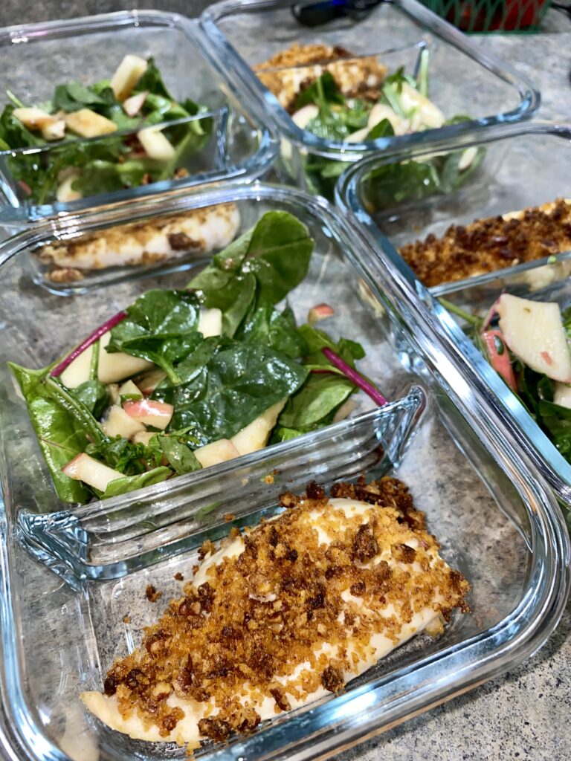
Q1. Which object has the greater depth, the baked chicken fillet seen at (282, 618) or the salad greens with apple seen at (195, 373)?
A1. salad greens with apple

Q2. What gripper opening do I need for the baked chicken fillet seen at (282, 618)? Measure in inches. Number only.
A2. 2.3

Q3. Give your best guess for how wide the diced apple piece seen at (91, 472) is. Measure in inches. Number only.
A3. 0.4

